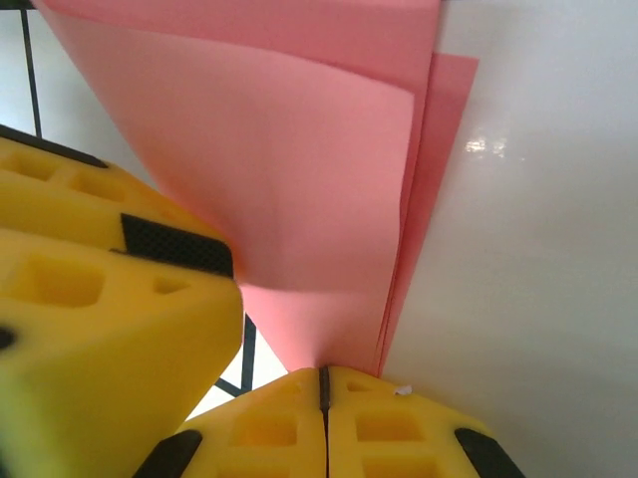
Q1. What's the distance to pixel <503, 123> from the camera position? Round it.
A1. 6cm.

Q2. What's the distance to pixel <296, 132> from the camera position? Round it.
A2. 8cm.

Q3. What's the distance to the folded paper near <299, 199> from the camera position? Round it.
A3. 8cm.

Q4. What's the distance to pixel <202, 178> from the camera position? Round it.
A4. 9cm.

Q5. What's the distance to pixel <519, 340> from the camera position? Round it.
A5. 7cm.

